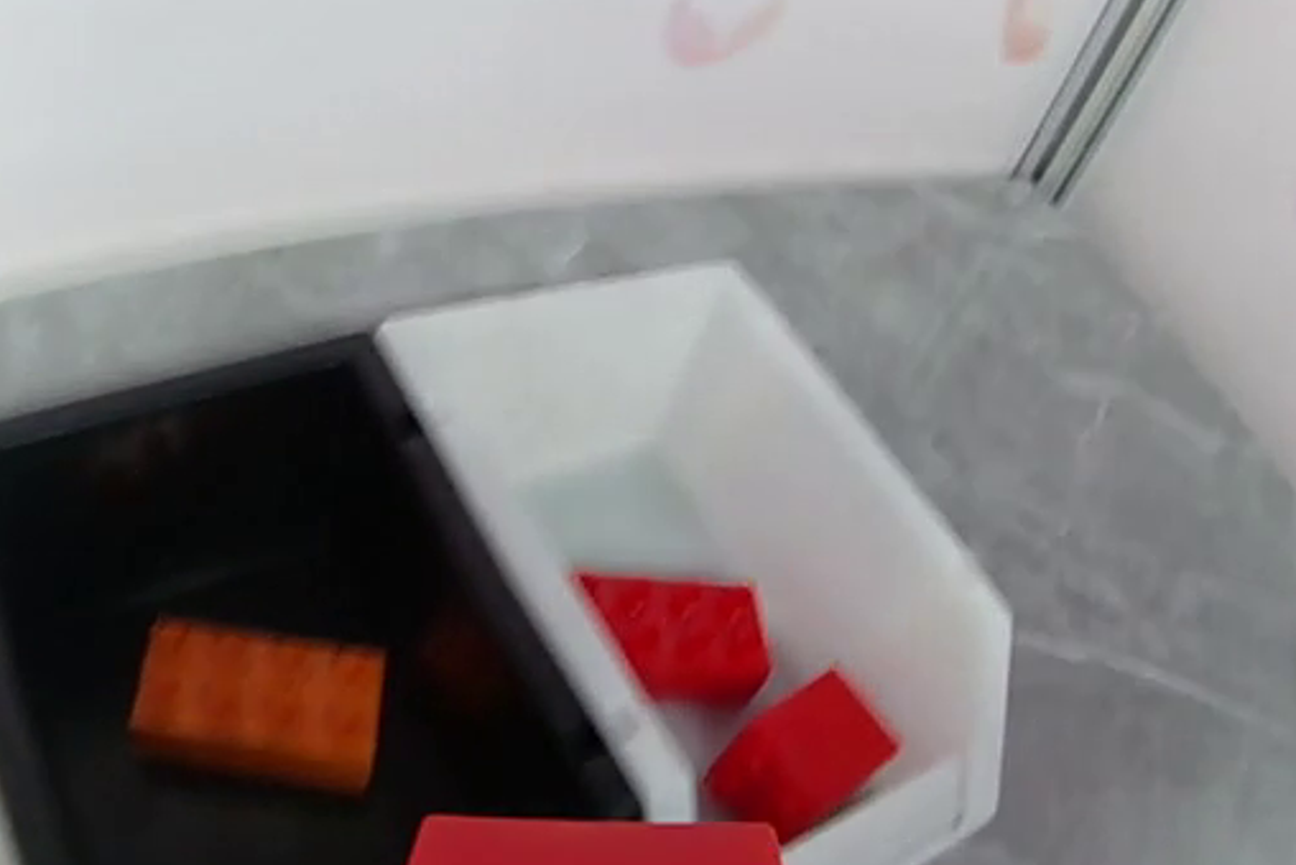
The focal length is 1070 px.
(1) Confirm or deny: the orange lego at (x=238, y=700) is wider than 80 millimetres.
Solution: no
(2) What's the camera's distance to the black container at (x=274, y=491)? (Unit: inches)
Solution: about 11.1 inches
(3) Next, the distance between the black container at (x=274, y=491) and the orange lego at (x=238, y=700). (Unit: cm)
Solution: about 5.9 centimetres
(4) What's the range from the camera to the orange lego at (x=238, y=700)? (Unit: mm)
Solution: about 260 millimetres
